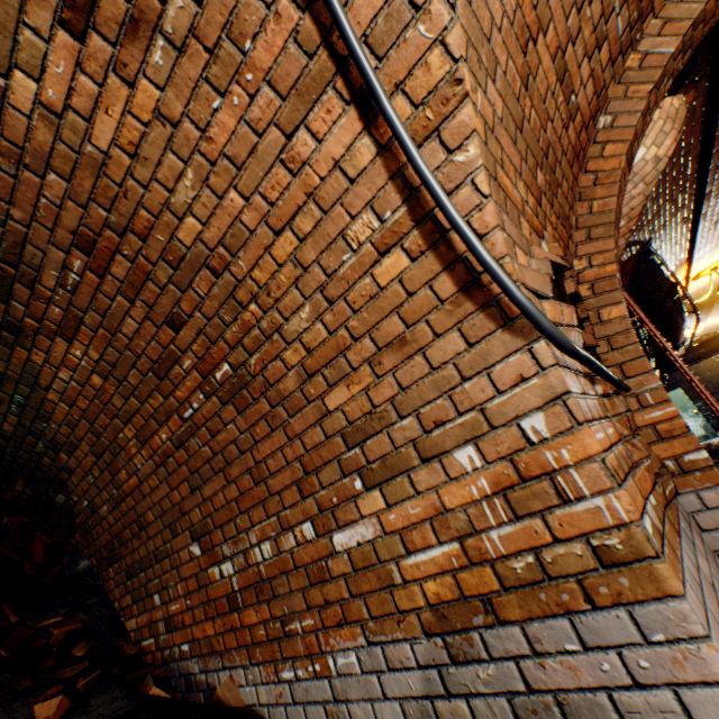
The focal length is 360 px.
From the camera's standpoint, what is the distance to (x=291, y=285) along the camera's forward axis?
5.21ft

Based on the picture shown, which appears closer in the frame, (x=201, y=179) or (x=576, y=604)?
(x=576, y=604)

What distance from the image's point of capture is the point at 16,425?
9.45 feet

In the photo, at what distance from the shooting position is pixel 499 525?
1198 millimetres

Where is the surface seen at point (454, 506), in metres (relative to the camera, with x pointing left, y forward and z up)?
(-0.34, 1.30, -0.53)

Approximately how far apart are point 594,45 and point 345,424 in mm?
2392

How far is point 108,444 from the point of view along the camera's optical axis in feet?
8.78

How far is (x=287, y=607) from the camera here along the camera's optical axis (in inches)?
72.0

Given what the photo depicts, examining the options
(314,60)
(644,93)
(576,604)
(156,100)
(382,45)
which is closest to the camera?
(576,604)

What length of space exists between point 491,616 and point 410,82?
177 centimetres

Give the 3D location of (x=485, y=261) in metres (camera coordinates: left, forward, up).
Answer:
(-0.39, 1.11, 0.30)

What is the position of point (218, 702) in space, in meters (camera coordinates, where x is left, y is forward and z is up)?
(0.79, 2.02, -1.93)

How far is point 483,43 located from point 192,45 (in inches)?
39.4

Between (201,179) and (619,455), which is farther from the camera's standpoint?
(201,179)

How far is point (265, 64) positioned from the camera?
1.25 meters

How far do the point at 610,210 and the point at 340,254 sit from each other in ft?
6.11

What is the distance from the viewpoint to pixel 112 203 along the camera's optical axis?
1.65m

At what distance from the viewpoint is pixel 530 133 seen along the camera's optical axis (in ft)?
5.26

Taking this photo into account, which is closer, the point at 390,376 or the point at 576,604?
the point at 576,604

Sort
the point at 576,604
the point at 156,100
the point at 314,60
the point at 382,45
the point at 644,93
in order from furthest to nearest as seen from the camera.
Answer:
the point at 644,93
the point at 156,100
the point at 314,60
the point at 382,45
the point at 576,604

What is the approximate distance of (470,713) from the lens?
122 centimetres

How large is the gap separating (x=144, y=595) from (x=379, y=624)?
240cm

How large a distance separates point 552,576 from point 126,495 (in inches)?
118
